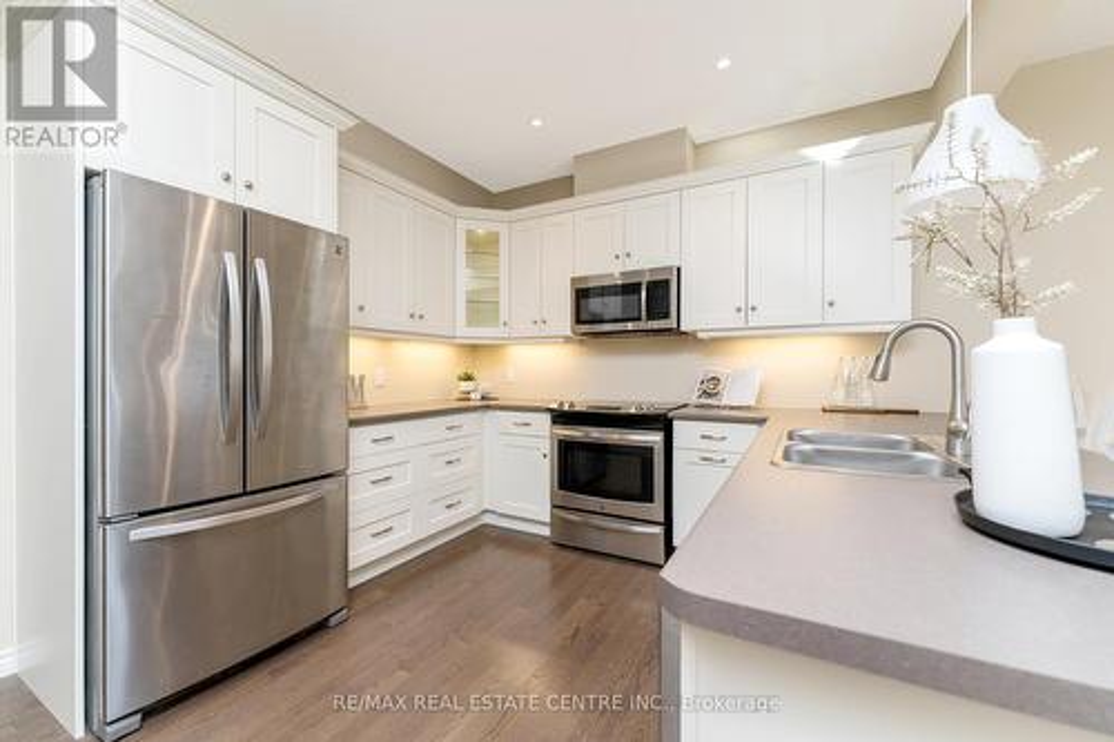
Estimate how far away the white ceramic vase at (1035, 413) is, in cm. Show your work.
Endpoints: (1014, 317), (1031, 532)
Actual span ≈ 31.3 cm
Span in pixels = sqrt((1031 - 1014)^2 + (532 - 317)^2) = 216 px
Focal length ≈ 470 px
Distance from the camera = focal length * actual span / span in pixels = 470 * 31.3 / 216 = 68.1 cm
